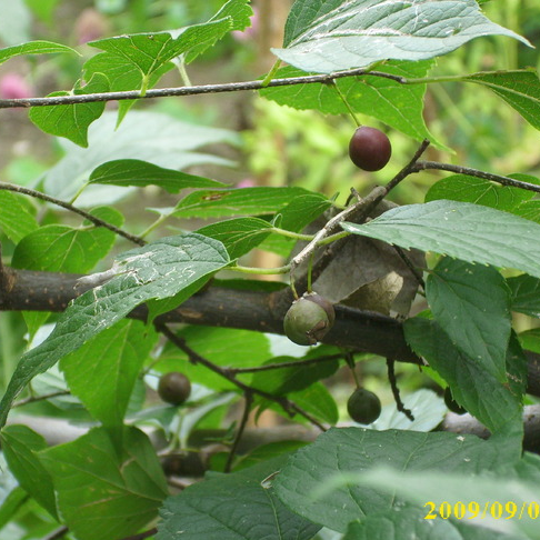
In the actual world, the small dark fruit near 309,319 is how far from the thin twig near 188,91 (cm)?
5.0
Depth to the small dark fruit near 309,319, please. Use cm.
21.7
